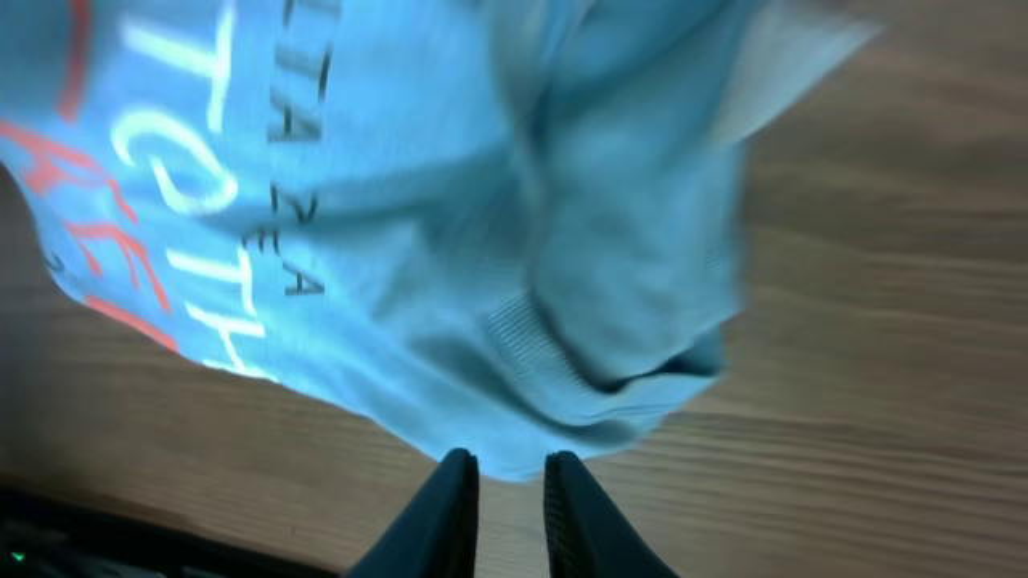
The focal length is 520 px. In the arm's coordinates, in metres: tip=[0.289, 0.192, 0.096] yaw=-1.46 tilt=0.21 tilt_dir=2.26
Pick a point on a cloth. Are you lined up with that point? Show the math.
Cloth: pixel (522, 214)
Spot straight below the gripper: (560, 250)
Error right in the picture ≈ -0.013 m
Error up in the picture ≈ 0.012 m
Picture right, in the arm's axes = (cos(yaw), sin(yaw)) = (cos(-1.46), sin(-1.46)) = (0.111, -0.994)
Picture up, in the arm's axes = (-sin(yaw), cos(yaw)) = (0.994, 0.111)
Move = error right × picture right + error up × picture up = -0.013 × (0.111, -0.994) + 0.012 × (0.994, 0.111) = (0.010, 0.014) m
New position = tip + move = (0.289, 0.192) + (0.010, 0.014) = (0.299, 0.206) m
Length of the move = √(0.010² + 0.014²) = 0.017 m
Lined up (within 0.02 m)? 0.017 < 0.02, so yes
